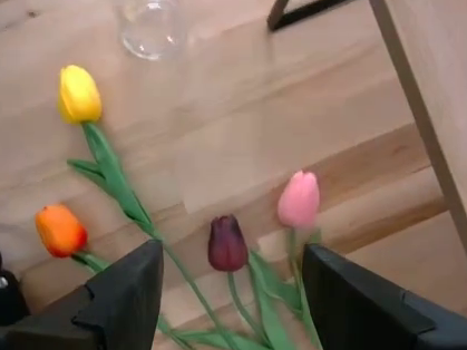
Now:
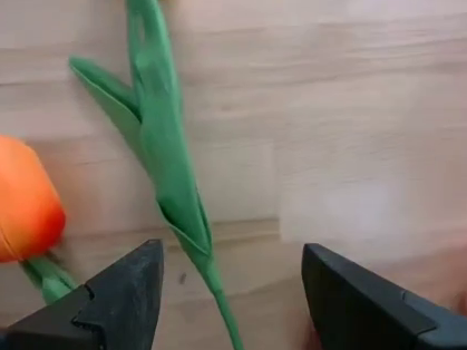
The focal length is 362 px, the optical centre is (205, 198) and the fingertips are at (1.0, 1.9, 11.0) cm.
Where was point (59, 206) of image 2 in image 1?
[83, 228]
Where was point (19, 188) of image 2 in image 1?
[64, 224]
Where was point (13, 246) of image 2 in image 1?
[70, 249]
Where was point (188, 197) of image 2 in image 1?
[135, 206]
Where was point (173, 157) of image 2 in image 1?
[122, 190]
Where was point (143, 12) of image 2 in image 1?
[92, 136]
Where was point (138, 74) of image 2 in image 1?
[98, 161]
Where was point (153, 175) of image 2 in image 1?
[118, 200]
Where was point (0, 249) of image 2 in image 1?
[65, 251]
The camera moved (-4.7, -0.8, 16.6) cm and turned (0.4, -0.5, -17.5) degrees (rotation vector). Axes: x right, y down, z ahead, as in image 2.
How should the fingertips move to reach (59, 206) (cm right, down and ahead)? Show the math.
Same point in image 1: (83, 228)
Lens distortion: small
Corrected for the turn = (83, 228) rotated by (-0.4, 0.5, 17.5) degrees = (83, 193)
Disparity in x = 83 - 59 = 24 px
Pixels from centre = 83 - 205 = -122 px
Depth = (focal length * move right - pixels from centre * move ahead) / disparity = (362 * (-4.7) - (-122) * 16.6) / 24 = (-1701.4 - (-2025.2)) / 24 = 323.8 / 24 = 13.5 cm
Right of the camera = (x - centre x) * depth / focal length = (59 - 205) * 13.5 / 362 = -5.4 cm
Down from the camera = (y - centre y) * depth / focal length = (206 - 198) * 13.5 / 362 = 0.3 cm
Offset = (right, down, depth) - fingertips = (-5.4, 0.3, 13.5) - (1.0, 1.9, 11.0) = (-6.4, -1.6, 2.5) cm
Would the fingertips close on that exact spot? no
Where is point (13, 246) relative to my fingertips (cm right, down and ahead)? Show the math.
Same point in image 1: (70, 249)
Lens distortion: small
Corrected for the turn = (70, 249) rotated by (-0.4, 0.5, 17.5) degrees = (64, 209)
Disparity in x = 64 - 13 = 51 px
Pixels from centre = 64 - 205 = -141 px
Depth = (focal length * move right - pixels from centre * move ahead) / disparity = (362 * (-4.7) - (-141) * 16.6) / 51 = (-1701.4 - (-2340.6)) / 51 = 639.2 / 51 = 12.5 cm
Right of the camera = (x - centre x) * depth / focal length = (13 - 205) * 12.5 / 362 = -6.6 cm
Down from the camera = (y - centre y) * depth / focal length = (246 - 198) * 12.5 / 362 = 1.7 cm
Offset = (right, down, depth) - fingertips = (-6.6, 1.7, 12.5) - (1.0, 1.9, 11.0) = (-7.6, -0.2, 1.5) cm
Would the fingertips close on that exact spot? no
